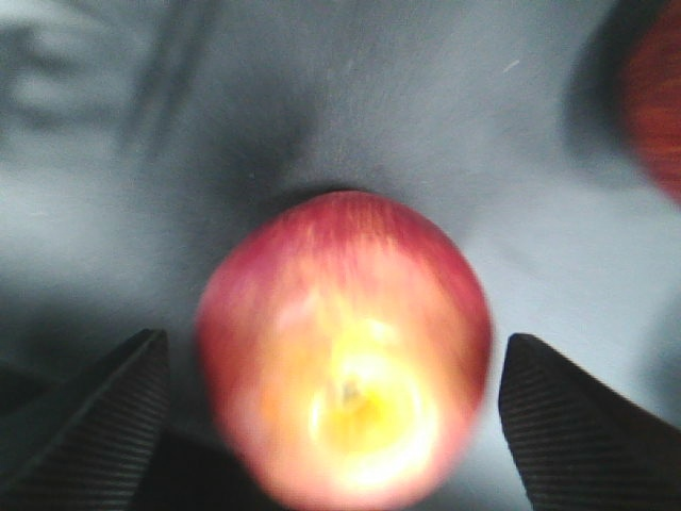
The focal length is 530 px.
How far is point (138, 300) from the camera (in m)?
0.187
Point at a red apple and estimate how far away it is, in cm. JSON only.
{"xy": [344, 329], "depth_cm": 11.7}
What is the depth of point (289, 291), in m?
0.121
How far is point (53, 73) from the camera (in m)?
0.166
